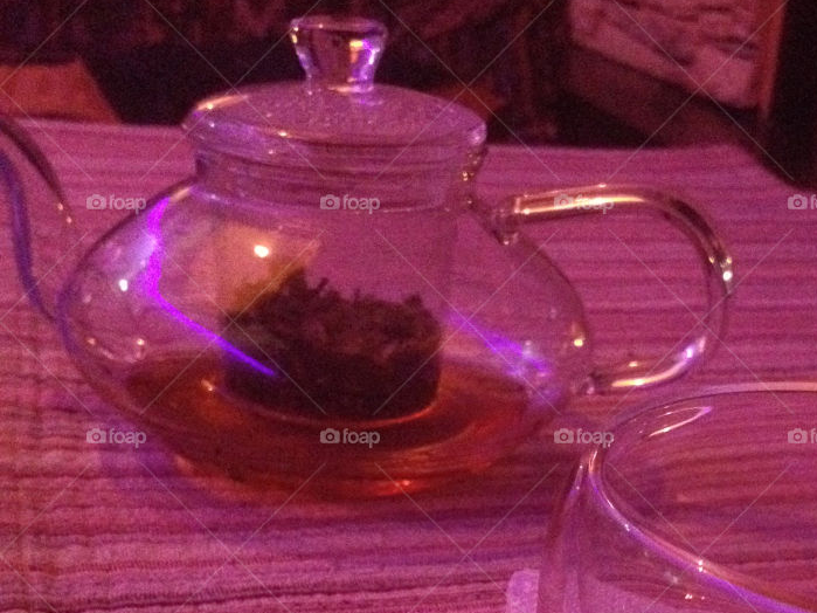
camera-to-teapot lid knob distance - 20.5in
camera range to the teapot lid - 20.1in
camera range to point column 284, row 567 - 18.7in
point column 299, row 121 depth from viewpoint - 19.8in
